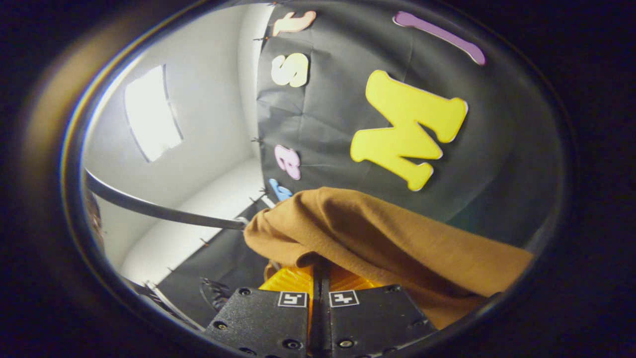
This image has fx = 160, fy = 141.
Ranking pixel 286,146 and pixel 235,97 by depth, the farther comes out as pixel 235,97.
Seen from the camera, pixel 334,113 lies at a depth of 544 millimetres.
The estimated distance from pixel 219,103 to pixel 390,136 is 2140 millimetres.
The depth of pixel 308,143 is 726 millimetres.
